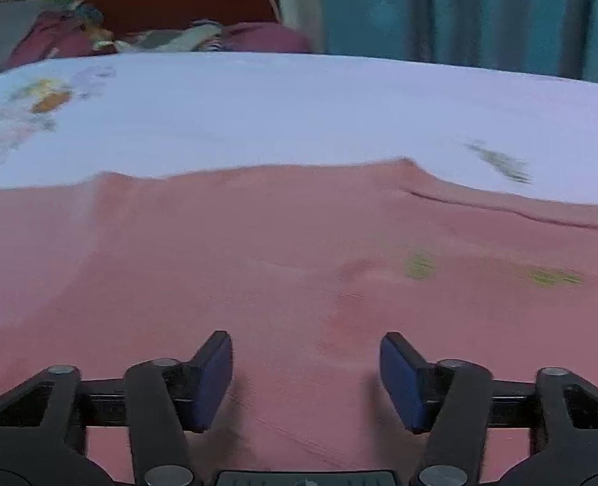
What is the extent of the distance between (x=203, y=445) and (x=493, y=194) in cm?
23.1

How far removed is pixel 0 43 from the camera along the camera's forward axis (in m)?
1.26

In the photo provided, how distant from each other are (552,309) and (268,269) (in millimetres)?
151

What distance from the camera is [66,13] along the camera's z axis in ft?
4.41

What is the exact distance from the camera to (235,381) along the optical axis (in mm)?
200

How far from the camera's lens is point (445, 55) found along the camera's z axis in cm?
116.4

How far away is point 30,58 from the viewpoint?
4.109ft

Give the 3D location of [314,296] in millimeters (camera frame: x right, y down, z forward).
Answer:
(8, 27, 234)

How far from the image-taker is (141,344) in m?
0.22

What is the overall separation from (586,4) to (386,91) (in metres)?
0.91

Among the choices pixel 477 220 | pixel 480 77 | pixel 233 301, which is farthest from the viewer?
pixel 480 77

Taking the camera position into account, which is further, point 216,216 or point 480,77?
point 480,77

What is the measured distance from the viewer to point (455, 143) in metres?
0.34

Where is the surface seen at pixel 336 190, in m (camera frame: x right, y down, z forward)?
(0.024, -0.034, 0.302)

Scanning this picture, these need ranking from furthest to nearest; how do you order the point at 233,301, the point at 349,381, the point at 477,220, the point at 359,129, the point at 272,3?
1. the point at 272,3
2. the point at 359,129
3. the point at 477,220
4. the point at 233,301
5. the point at 349,381

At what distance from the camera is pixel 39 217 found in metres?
0.32

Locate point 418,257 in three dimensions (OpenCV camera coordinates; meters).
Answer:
(0.065, 0.008, 0.247)

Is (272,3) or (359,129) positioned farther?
(272,3)

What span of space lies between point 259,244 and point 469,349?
0.431 ft

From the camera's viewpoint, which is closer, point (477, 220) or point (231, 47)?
point (477, 220)

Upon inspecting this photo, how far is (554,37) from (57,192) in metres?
1.17

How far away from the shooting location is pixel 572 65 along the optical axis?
99.9 cm

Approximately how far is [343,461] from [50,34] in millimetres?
1618
